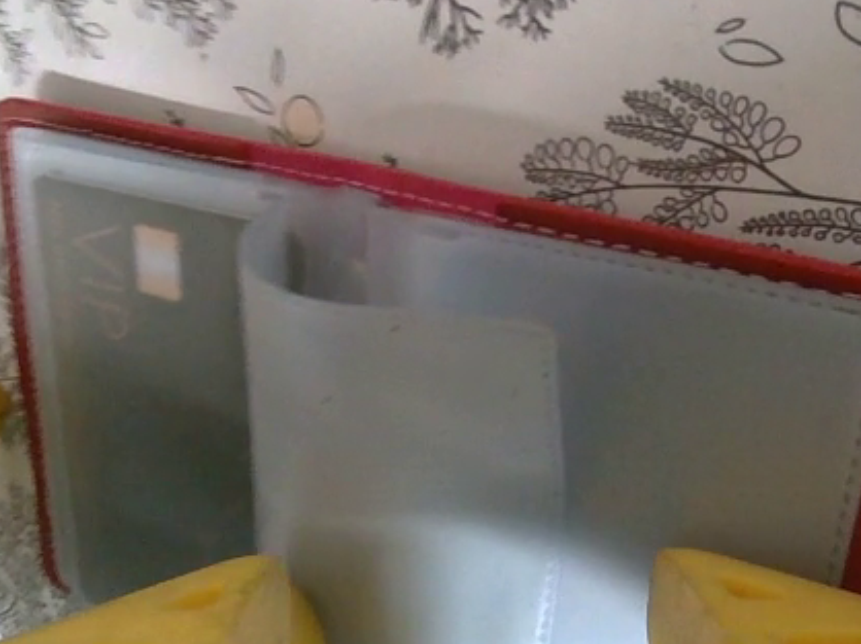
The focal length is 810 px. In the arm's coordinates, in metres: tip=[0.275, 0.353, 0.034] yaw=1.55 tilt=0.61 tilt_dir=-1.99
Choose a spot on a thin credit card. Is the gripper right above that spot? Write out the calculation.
Thin credit card: at (141, 284)
Where the gripper would land: (500, 562)
Error right in the picture ~ -0.069 m
Error up in the picture ~ 0.028 m
Picture right, in the arm's axes = (cos(yaw), sin(yaw)) = (cos(1.55), sin(1.55)) = (0.021, 1.000)
Picture up, in the arm's axes = (-sin(yaw), cos(yaw)) = (-1.000, 0.021)
Move = error right * picture right + error up * picture up = -0.069 * (0.021, 1.000) + 0.028 * (-1.000, 0.021) = (-0.029, -0.068) m
Target = tip + move = (0.275, 0.353) + (-0.029, -0.068) = (0.246, 0.285) m
Distance to move = sqrt((-0.029)**2 + (-0.068)**2) = 0.074 m
Lined up (within 0.02 m)? 0.074 >= 0.02, so no
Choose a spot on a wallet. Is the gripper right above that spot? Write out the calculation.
Wallet: at (462, 398)
Where the gripper would land: (500, 562)
Error right in the picture ~ -0.003 m
Error up in the picture ~ 0.022 m
Picture right, in the arm's axes = (cos(yaw), sin(yaw)) = (cos(1.55), sin(1.55)) = (0.021, 1.000)
Picture up, in the arm's axes = (-sin(yaw), cos(yaw)) = (-1.000, 0.021)
Move = error right * picture right + error up * picture up = -0.003 * (0.021, 1.000) + 0.022 * (-1.000, 0.021) = (-0.022, -0.003) m
Target = tip + move = (0.275, 0.353) + (-0.022, -0.003) = (0.253, 0.350) m
Distance to move = sqrt((-0.022)**2 + (-0.003)**2) = 0.022 m
Lined up (within 0.02 m)? 0.022 >= 0.02, so no
